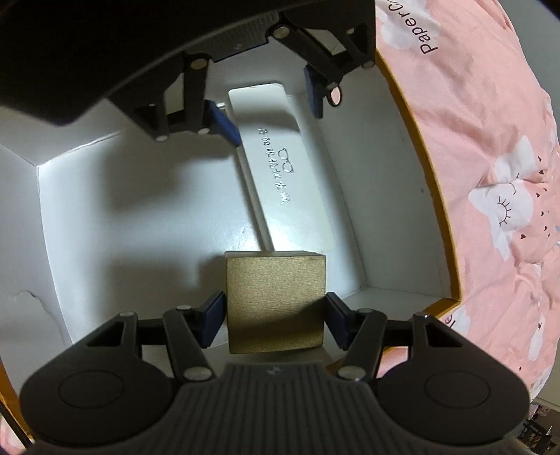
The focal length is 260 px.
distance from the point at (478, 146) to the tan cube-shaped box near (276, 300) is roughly 31.4 centimetres
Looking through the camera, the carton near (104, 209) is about 19.0 centimetres away.
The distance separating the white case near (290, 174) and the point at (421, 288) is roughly 14.0 centimetres.
